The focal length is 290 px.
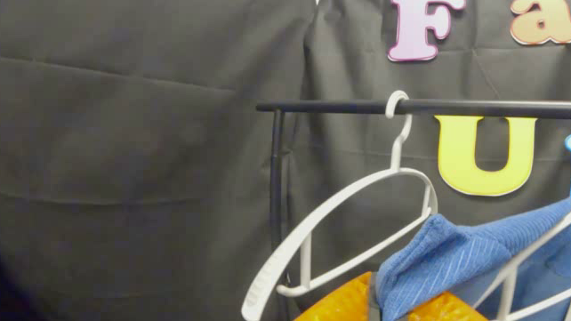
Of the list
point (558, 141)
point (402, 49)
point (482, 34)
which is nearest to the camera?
point (558, 141)

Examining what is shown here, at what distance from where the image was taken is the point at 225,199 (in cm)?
92.6

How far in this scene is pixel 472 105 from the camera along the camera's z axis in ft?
0.757

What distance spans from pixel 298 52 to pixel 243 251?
89.0cm

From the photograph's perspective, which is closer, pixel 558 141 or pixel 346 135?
pixel 558 141

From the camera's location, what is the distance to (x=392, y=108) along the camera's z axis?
281 mm

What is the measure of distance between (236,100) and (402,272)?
924 mm

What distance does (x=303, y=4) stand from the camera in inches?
44.65

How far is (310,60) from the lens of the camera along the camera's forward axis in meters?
1.089

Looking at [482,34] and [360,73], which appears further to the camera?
[360,73]

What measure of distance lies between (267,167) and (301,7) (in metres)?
0.818

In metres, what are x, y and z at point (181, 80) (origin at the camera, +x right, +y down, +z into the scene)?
(-0.352, -0.268, 0.848)

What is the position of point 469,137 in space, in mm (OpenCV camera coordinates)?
(529, -67, 697)

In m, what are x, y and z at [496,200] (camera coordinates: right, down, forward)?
(0.579, 0.153, 0.635)

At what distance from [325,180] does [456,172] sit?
447 millimetres

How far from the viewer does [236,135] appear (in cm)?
95.6

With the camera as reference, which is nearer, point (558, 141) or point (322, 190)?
point (558, 141)

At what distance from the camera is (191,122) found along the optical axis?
34.21 inches

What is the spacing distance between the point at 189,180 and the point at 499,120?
96.3cm

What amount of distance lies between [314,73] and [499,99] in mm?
699

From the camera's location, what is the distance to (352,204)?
2.974 feet

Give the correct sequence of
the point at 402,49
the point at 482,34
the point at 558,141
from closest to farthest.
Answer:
the point at 558,141, the point at 482,34, the point at 402,49

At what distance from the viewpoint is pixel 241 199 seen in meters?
0.954
